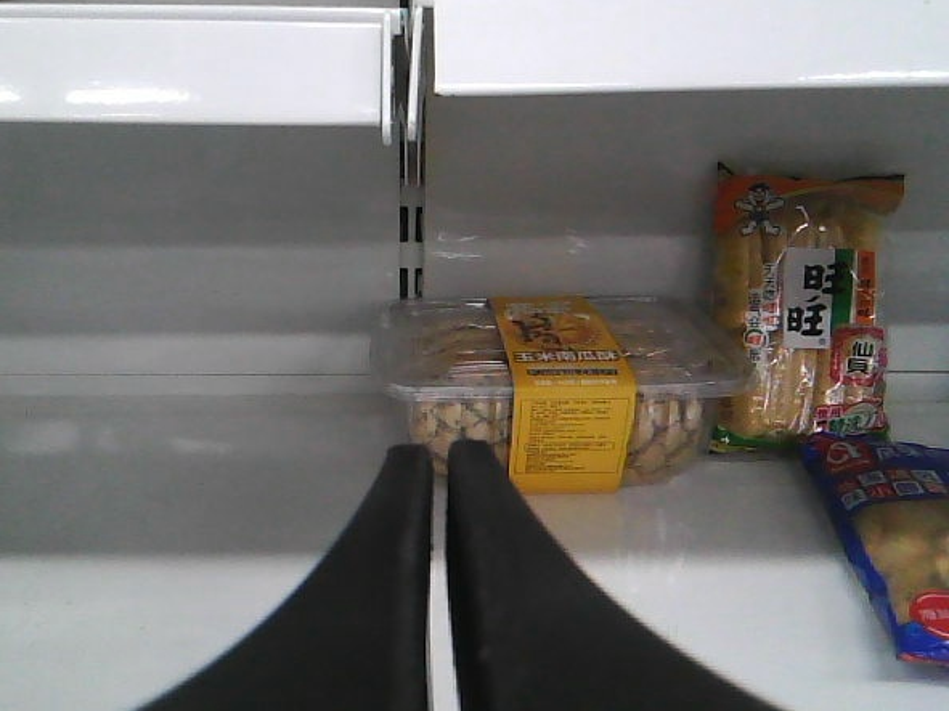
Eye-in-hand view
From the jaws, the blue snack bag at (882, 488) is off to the right as seen in the photo.
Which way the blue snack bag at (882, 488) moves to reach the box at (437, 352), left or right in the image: left.
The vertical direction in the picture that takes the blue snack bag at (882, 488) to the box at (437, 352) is up.
